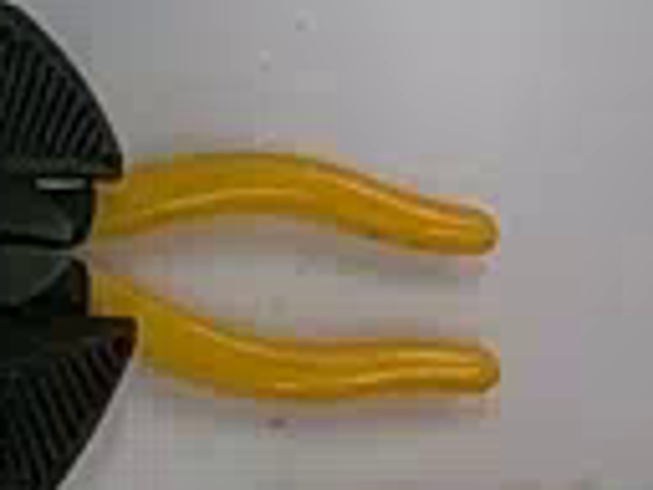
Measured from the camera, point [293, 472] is 213 mm away.
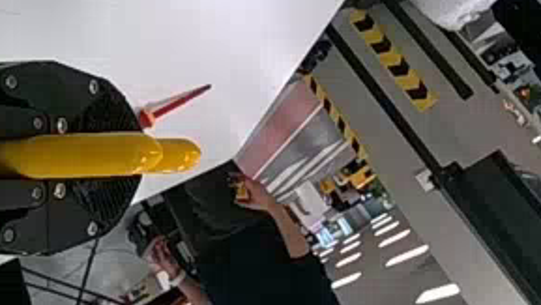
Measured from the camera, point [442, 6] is 2226 mm away.
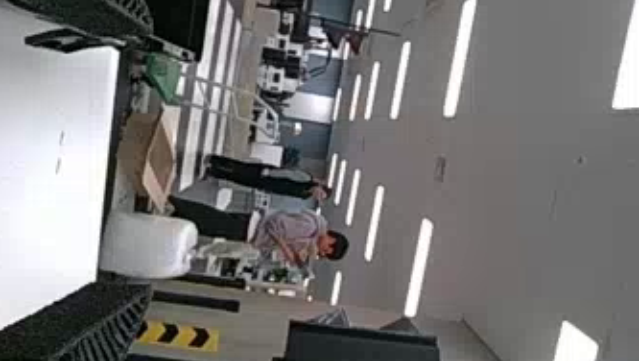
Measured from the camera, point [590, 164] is 2357 mm away.
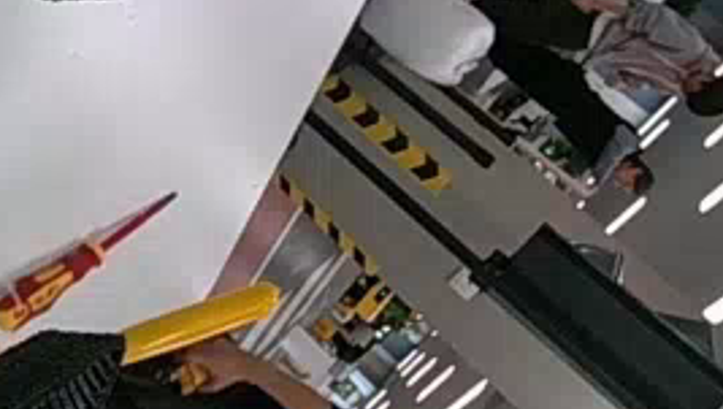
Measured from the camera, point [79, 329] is 677 mm away.
